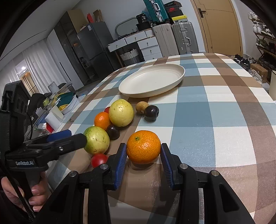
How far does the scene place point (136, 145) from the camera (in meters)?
0.11

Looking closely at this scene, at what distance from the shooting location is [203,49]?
5.420ft

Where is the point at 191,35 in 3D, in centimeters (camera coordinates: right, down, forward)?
(81.0, -123.6, 121.9)

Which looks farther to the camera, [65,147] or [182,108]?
[182,108]

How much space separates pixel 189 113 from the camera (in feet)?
0.57

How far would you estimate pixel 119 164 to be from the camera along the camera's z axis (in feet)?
0.27

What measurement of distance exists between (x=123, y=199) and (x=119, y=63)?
2.48m

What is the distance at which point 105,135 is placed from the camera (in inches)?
6.64

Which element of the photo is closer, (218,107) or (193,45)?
(218,107)

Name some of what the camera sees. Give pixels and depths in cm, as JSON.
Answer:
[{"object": "orange", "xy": [143, 147], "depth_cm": 10.7}]

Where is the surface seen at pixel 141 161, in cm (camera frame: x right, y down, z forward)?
(0.3, 5.4, 10.8)

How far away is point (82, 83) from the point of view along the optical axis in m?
2.94

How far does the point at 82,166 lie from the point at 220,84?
1.169 feet

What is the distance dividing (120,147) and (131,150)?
0.01 meters

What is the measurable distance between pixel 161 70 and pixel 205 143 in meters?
0.30

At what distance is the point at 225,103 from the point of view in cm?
15.5

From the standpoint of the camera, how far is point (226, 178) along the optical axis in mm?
73
